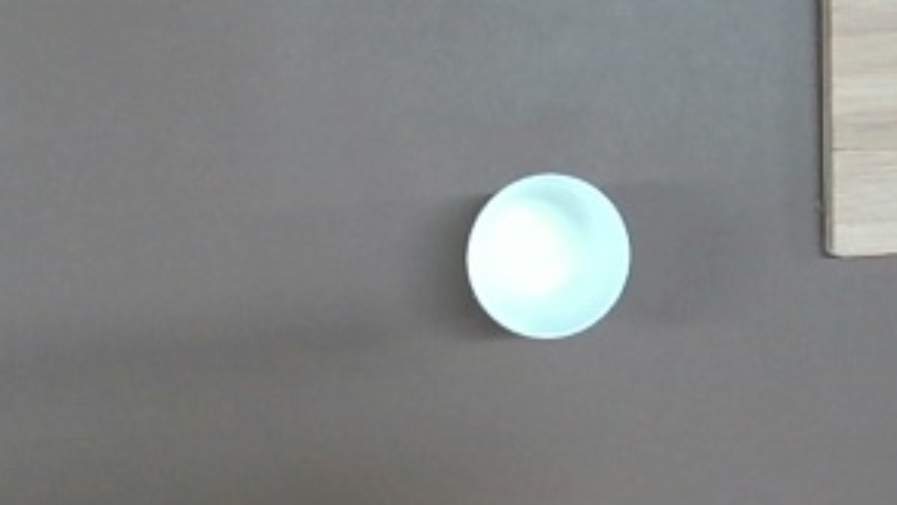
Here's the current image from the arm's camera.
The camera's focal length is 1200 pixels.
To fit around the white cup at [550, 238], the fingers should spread 7.9 cm.
